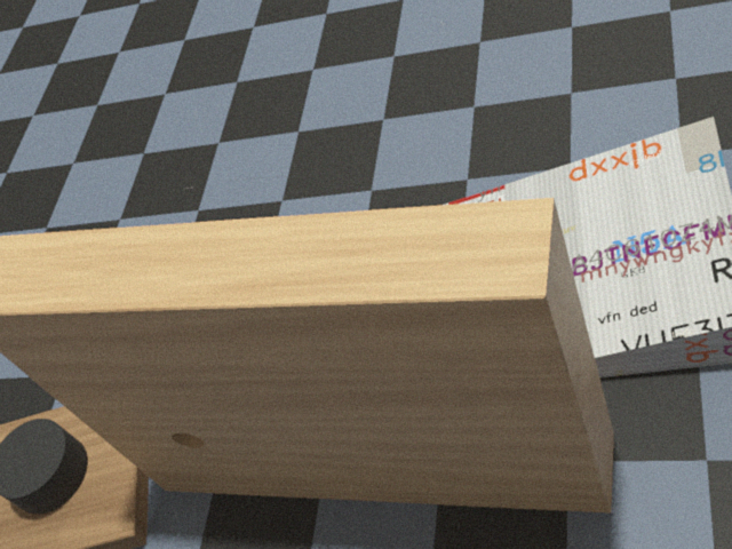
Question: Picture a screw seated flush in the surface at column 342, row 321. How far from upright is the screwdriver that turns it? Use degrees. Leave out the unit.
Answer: 90

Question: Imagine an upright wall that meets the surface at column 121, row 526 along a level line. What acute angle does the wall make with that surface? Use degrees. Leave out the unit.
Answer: 90

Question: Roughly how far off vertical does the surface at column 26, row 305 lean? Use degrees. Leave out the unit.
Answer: 89

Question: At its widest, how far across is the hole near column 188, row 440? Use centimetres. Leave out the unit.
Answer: 1.1

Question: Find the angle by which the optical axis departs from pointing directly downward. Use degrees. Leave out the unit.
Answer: 41

